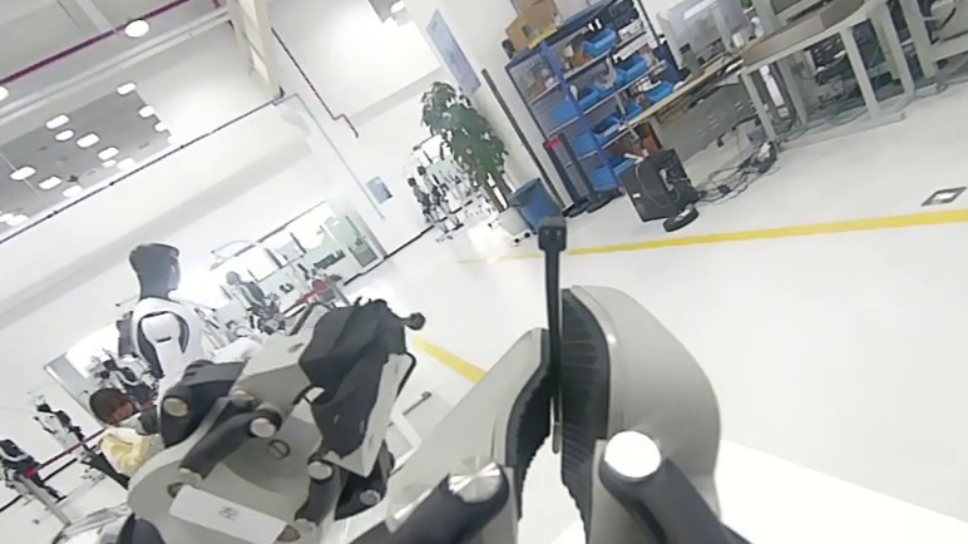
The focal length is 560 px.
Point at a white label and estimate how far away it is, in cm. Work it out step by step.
Location: (194, 507)
Edges: (173, 497), (278, 536)
Span in pixels = sqrt((278 - 173)^2 + (536 - 497)^2) = 112 px
Physical span ≈ 4.1 cm
Depth = focal length * physical span / span in pixels = 560 * 4.1 / 112 = 20.5 cm
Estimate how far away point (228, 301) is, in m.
7.22
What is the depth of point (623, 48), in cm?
520.4
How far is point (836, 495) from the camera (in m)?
0.50
